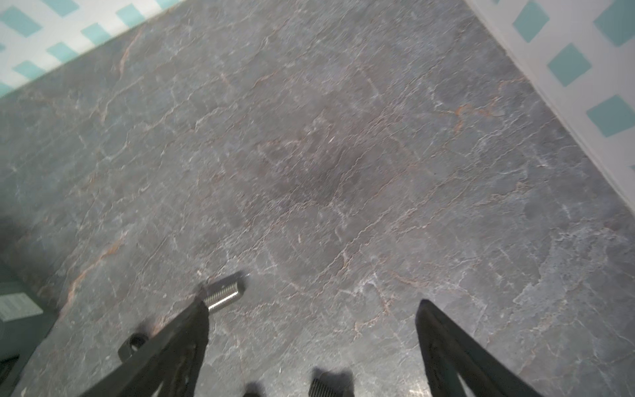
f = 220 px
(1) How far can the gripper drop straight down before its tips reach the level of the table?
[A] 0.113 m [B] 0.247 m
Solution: A
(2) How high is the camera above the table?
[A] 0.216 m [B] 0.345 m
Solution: A
